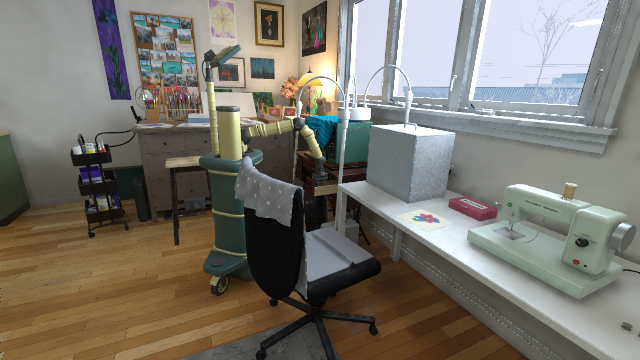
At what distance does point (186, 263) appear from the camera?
90.05 inches

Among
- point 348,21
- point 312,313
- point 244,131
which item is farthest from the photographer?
point 348,21

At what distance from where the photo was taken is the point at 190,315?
1771 mm

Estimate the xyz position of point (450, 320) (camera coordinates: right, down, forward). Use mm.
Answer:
(826, 889, 1783)

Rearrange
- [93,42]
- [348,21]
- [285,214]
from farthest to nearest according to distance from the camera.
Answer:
[93,42]
[348,21]
[285,214]

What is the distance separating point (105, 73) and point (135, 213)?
162.8 centimetres

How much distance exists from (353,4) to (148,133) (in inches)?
92.63

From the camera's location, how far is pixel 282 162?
335.2cm

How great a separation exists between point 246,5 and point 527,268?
3997 millimetres

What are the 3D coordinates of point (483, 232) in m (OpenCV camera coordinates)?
(0.696, 0.223, 1.199)

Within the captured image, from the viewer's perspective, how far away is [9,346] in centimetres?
153.4

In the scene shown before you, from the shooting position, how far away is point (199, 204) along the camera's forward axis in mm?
2825

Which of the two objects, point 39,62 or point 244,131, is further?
point 39,62

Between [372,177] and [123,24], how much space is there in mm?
3306

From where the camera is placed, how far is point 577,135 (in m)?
1.224

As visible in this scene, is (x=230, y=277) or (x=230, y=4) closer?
(x=230, y=277)

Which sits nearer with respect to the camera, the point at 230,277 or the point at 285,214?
the point at 285,214

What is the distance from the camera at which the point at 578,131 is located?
1.206 meters

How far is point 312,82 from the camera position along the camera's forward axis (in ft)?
10.323

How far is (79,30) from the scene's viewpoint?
300.7 centimetres

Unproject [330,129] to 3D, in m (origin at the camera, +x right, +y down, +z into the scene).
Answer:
(0.083, -0.400, 2.233)

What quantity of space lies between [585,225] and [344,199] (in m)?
1.251

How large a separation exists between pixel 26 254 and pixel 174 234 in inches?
46.13
